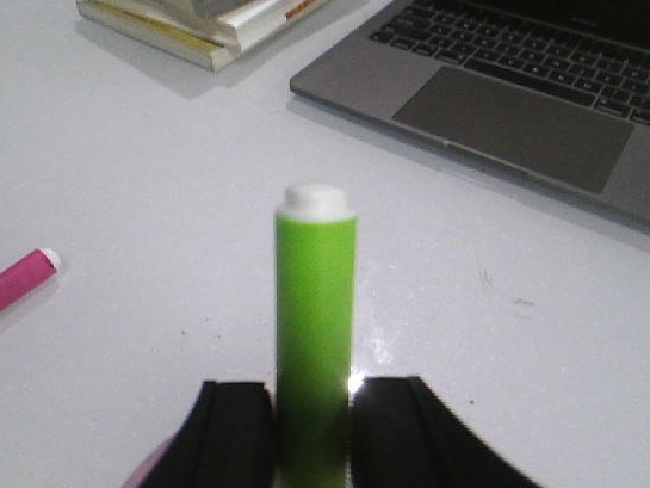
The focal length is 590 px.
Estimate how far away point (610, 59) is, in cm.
44.8
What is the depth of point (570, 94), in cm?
41.4
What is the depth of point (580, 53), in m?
0.45
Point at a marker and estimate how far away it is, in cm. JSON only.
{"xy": [313, 372], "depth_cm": 10.5}
